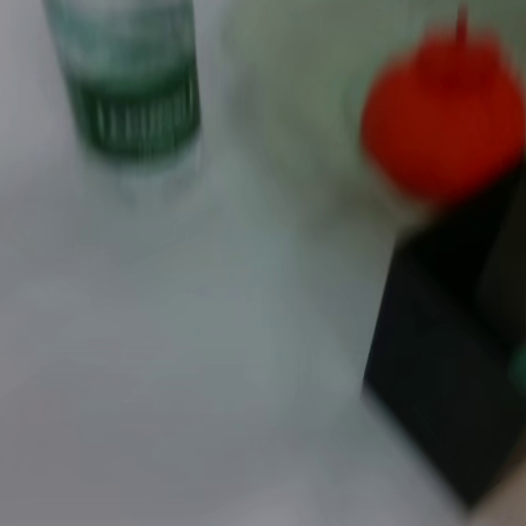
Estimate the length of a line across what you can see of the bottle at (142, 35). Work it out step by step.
Physical size ≈ 5.7 cm
Edges: (57, 50), (194, 27)
Apparent size = sqrt((194 - 57)^2 + (50 - 27)^2) = 139 px
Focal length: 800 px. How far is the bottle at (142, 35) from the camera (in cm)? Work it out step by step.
Depth = focal length * physical size / apparent size = 800 * 5.7 / 139 = 32.8 cm
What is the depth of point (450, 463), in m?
0.32
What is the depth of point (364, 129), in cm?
40.2
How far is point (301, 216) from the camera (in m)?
0.40
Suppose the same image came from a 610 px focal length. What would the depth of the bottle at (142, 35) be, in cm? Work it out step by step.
Depth = focal length * physical size / apparent size = 610 * 5.7 / 139 = 25.0 cm
